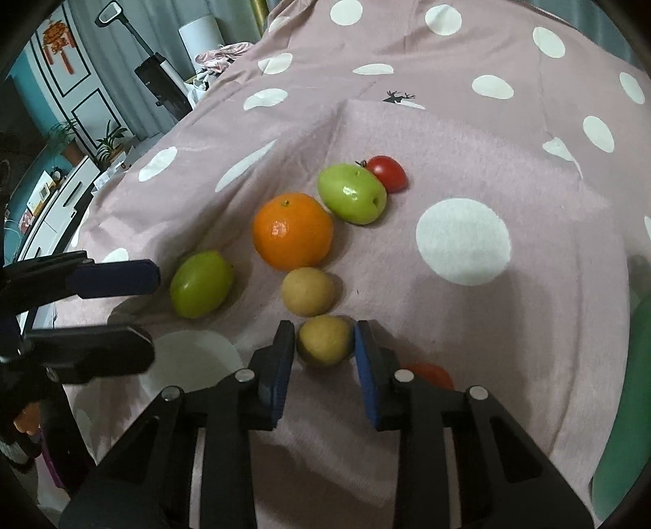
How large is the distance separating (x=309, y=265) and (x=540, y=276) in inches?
5.79

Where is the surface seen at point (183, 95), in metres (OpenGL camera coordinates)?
(-0.727, 0.866, -0.896)

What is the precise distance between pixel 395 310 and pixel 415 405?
7.1 centimetres

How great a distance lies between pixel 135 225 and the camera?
0.212 m

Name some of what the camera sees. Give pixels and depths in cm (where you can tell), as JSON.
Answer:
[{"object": "large round orange", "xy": [291, 231], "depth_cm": 12.9}, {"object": "red cherry tomato", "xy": [389, 173], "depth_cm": 16.1}, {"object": "white cabinet", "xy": [61, 191]}, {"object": "small round tan fruit", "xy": [324, 341], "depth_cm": 10.9}]

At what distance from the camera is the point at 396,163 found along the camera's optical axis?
162 millimetres

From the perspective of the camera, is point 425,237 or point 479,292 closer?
point 479,292

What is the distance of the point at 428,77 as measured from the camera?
28.6 centimetres

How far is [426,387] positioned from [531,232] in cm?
14.2

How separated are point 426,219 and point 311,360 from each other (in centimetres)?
11.7

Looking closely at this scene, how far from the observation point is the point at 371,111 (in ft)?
0.647

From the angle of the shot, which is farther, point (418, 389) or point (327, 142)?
point (327, 142)

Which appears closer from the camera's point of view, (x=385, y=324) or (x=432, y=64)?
(x=385, y=324)

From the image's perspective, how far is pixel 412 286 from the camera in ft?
0.450

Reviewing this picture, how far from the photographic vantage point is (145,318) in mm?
128

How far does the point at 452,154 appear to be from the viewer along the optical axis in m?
0.169

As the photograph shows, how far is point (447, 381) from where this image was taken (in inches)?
3.55

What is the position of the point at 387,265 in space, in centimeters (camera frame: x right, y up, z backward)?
(3.7, 0.0, -14.7)
